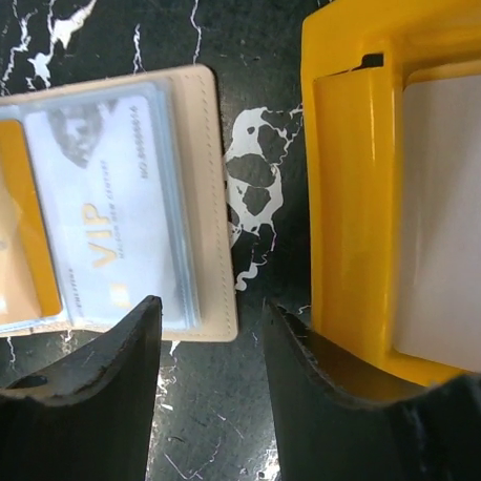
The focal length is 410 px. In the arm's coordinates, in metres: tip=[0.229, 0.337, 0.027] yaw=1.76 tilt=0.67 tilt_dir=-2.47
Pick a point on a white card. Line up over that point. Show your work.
White card: at (472, 210)
Where the gripper would land: (227, 294)
Gap right in the picture ≈ 0.080 m
Gap up in the picture ≈ 0.038 m
Picture right, in the arm's axes = (cos(yaw), sin(yaw)) = (cos(1.76), sin(1.76)) = (-0.188, 0.982)
Picture up, in the arm's axes = (-sin(yaw), cos(yaw)) = (-0.982, -0.188)
Move = gap right * picture right + gap up * picture up = 0.080 * (-0.188, 0.982) + 0.038 * (-0.982, -0.188) = (-0.052, 0.071) m
Goal = tip + move = (0.229, 0.337) + (-0.052, 0.071) = (0.177, 0.408) m
Length of the move = sqrt((-0.052)^2 + 0.071^2) = 0.088 m
Already lined up (within 0.02 m)? 0.088 >= 0.02, so no
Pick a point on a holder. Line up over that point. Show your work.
Holder: at (214, 210)
Where the gripper would land: (227, 294)
Gap right in the picture ≈ -0.005 m
Gap up in the picture ≈ 0.033 m
Picture right, in the arm's axes = (cos(yaw), sin(yaw)) = (cos(1.76), sin(1.76)) = (-0.188, 0.982)
Picture up, in the arm's axes = (-sin(yaw), cos(yaw)) = (-0.982, -0.188)
Move = gap right * picture right + gap up * picture up = -0.005 * (-0.188, 0.982) + 0.033 * (-0.982, -0.188) = (-0.031, -0.011) m
Goal = tip + move = (0.229, 0.337) + (-0.031, -0.011) = (0.198, 0.326) m
Length of the move = sqrt((-0.031)^2 + (-0.011)^2) = 0.033 m
Already lined up (within 0.02 m)? 0.033 >= 0.02, so no
